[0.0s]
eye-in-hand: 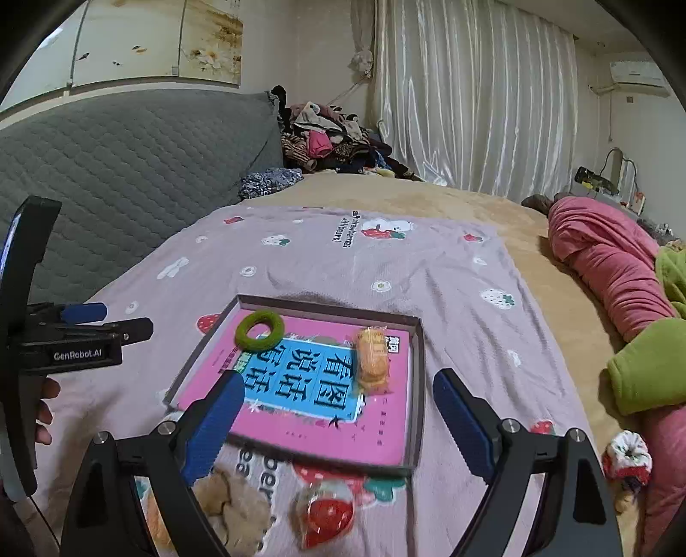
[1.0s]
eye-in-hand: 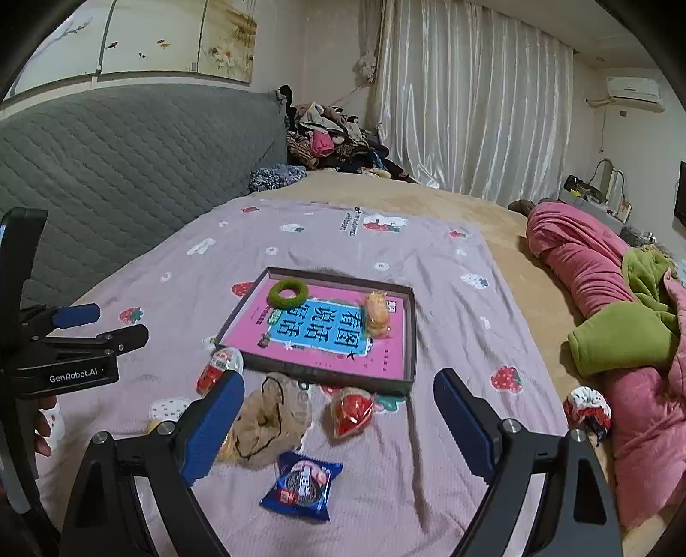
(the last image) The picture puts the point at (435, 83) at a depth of 171.7 cm.
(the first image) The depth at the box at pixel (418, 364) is 33.2 cm.
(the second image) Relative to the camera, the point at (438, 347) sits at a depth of 42.6 cm.
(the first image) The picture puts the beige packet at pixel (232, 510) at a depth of 15.2 cm.
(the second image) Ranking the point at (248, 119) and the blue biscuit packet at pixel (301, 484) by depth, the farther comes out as the point at (248, 119).
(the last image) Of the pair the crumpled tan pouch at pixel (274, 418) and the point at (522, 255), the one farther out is the point at (522, 255).
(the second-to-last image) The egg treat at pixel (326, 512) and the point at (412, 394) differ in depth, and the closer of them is the egg treat at pixel (326, 512).
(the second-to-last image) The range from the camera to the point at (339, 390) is 31.8 cm.
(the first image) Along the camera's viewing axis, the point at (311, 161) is 151.4 cm out.
